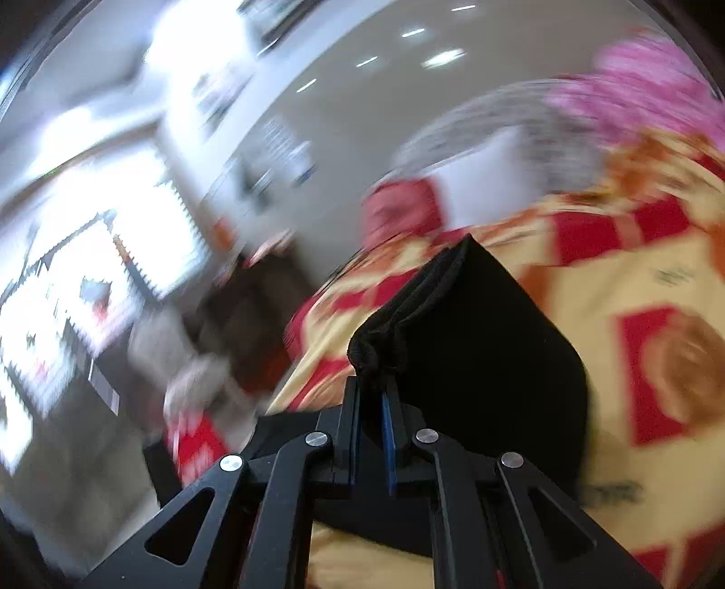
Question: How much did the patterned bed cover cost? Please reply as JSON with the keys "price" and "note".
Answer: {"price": null, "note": "The photo can't show what the bed cover cost."}

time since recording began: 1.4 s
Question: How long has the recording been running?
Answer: The recording has been running for 1.4 seconds.

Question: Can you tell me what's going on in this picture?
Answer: A gripper holds up a piece of black fabric over a bed with a yellow, red and orange patterned cover, in a tilted, wide-angle view of a room with bright windows.

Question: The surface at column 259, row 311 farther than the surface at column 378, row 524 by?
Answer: 219.8 cm.

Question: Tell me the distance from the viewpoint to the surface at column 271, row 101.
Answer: 136.5 cm.

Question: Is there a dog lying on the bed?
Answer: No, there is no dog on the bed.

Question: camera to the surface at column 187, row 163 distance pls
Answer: 200.7 cm.

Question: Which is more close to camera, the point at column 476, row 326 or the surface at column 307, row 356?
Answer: The point at column 476, row 326.

